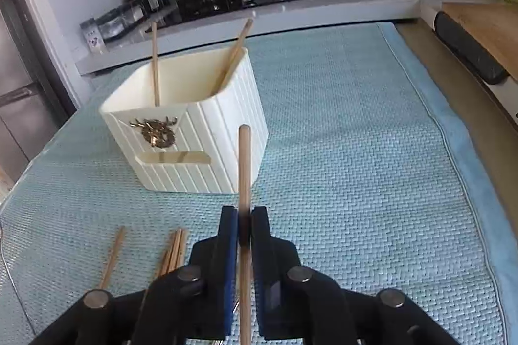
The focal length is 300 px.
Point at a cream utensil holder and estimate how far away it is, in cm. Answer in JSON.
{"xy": [180, 146], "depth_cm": 30.3}
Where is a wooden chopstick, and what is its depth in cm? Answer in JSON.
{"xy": [245, 183], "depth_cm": 13.6}
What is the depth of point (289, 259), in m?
0.083
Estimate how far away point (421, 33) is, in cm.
55.4
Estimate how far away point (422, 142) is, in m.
0.314
